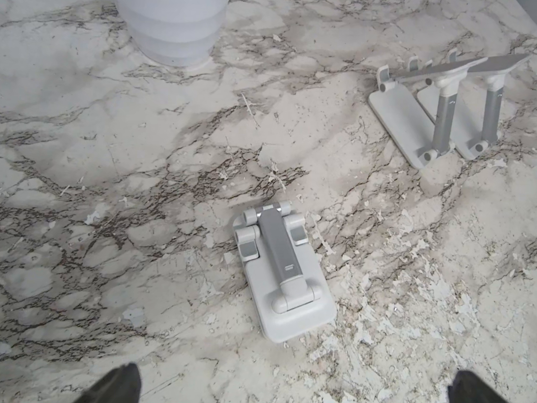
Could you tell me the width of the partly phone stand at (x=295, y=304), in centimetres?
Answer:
6.6
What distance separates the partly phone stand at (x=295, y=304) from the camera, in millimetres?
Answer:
265
